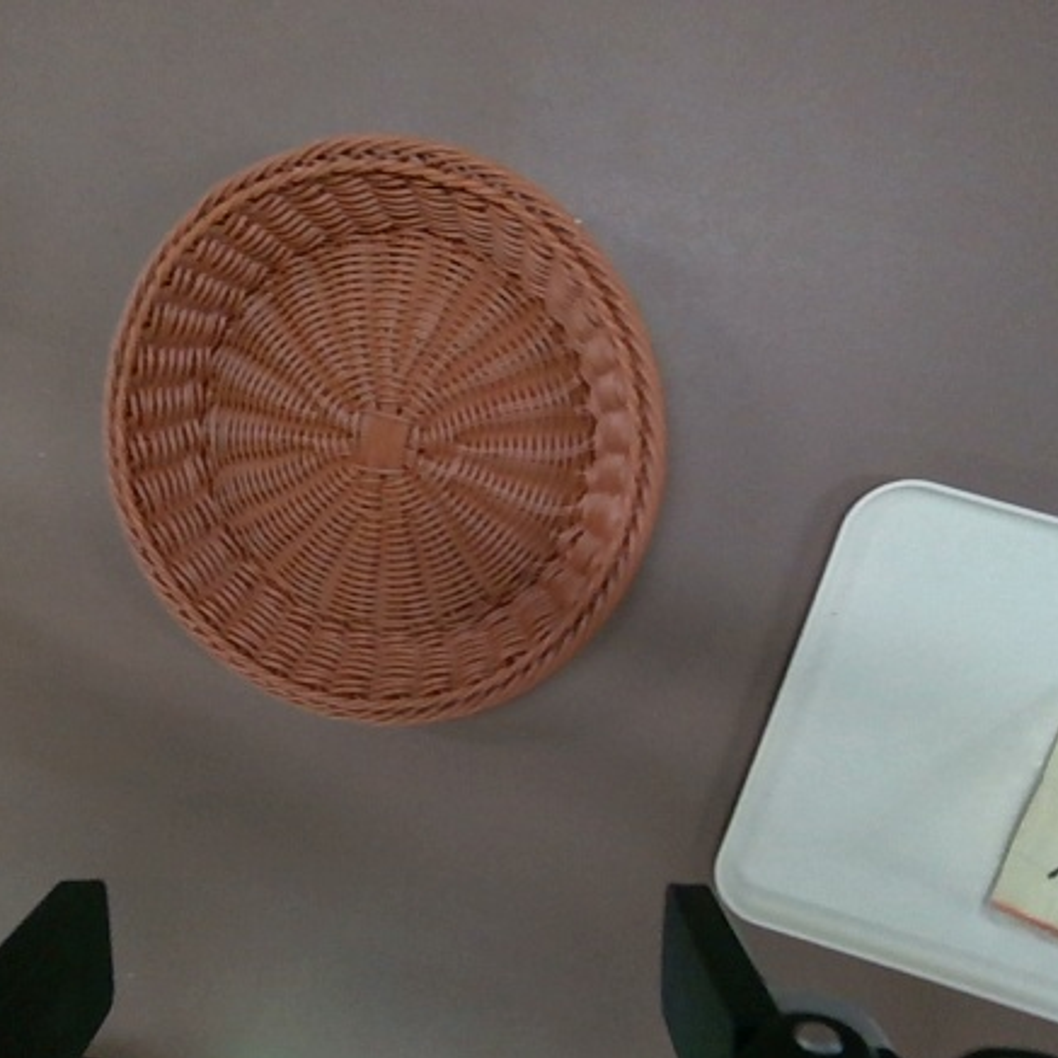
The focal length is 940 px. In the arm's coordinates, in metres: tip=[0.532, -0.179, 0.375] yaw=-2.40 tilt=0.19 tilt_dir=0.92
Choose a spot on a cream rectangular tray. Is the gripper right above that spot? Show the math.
Cream rectangular tray: at (959, 618)
Spot straight below the gripper: (562, 562)
Gap right in the picture ≈ 0.206 m
Gap up in the picture ≈ -0.028 m
Picture right, in the arm's axes = (cos(yaw), sin(yaw)) = (cos(-2.40), sin(-2.40)) = (-0.737, -0.675)
Picture up, in the arm's axes = (-sin(yaw), cos(yaw)) = (0.675, -0.737)
Move = gap right × picture right + gap up × picture up = 0.206 × (-0.737, -0.675) + (-0.028) × (0.675, -0.737) = (-0.171, -0.118) m
New position = tip + move = (0.532, -0.179) + (-0.171, -0.118) = (0.361, -0.297) m
Distance to move = √((-0.171)² + (-0.118)²) = 0.208 m
Lined up (within 0.02 m)? 0.208 ≥ 0.02, so no
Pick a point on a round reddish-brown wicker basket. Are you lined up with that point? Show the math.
Round reddish-brown wicker basket: at (386, 393)
Spot straight below the gripper: (562, 562)
Gap right in the picture ≈ -0.096 m
Gap up in the picture ≈ 0.089 m
Picture right, in the arm's axes = (cos(yaw), sin(yaw)) = (cos(-2.40), sin(-2.40)) = (-0.737, -0.675)
Picture up, in the arm's axes = (-sin(yaw), cos(yaw)) = (0.675, -0.737)
Move = gap right × picture right + gap up × picture up = -0.096 × (-0.737, -0.675) + 0.089 × (0.675, -0.737) = (0.131, -0.001) m
New position = tip + move = (0.532, -0.179) + (0.131, -0.001) = (0.663, -0.180) m
Distance to move = √(0.131² + (-0.001)²) = 0.131 m
Lined up (within 0.02 m)? 0.131 ≥ 0.02, so no
